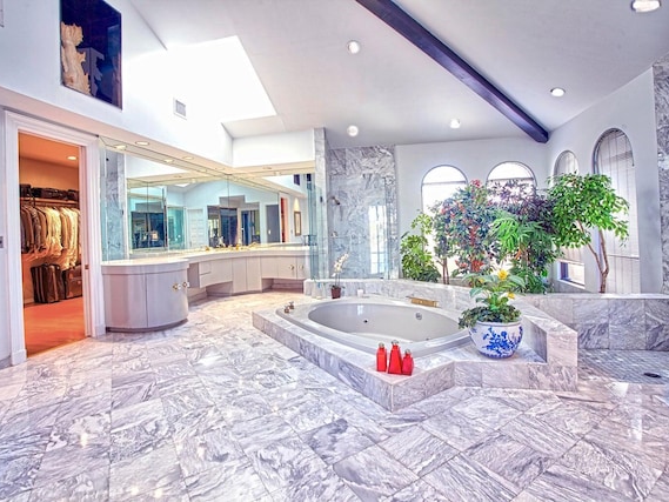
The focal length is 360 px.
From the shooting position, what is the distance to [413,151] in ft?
21.3

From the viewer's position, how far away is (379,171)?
664cm

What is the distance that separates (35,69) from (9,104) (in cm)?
39

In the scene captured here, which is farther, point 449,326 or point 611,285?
point 611,285

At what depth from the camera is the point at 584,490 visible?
1.57 m

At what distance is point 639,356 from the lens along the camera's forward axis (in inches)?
133

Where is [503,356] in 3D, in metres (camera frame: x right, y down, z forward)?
(1.22, 0.77, 2.65)

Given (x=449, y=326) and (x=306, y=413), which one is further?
(x=449, y=326)

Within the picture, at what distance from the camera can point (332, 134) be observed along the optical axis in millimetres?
6199

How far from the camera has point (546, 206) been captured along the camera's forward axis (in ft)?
13.4

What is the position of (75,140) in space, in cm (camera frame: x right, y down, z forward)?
(-279, -119, 374)

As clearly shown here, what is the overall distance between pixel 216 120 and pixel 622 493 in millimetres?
6052

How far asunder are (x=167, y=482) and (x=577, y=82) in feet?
17.3

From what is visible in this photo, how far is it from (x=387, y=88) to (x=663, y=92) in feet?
9.67

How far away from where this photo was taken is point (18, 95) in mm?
2777

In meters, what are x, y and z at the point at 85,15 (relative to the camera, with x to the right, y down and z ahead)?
(-2.42, -2.28, 3.37)

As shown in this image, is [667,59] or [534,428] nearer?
[534,428]

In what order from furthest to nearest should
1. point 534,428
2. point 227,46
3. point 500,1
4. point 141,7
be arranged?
point 227,46 > point 141,7 > point 500,1 > point 534,428

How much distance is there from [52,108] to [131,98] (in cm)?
97

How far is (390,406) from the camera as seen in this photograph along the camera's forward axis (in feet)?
7.34

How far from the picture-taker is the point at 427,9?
371 centimetres

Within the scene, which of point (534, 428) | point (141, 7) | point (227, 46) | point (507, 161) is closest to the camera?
point (534, 428)

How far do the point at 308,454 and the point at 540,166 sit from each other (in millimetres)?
6024
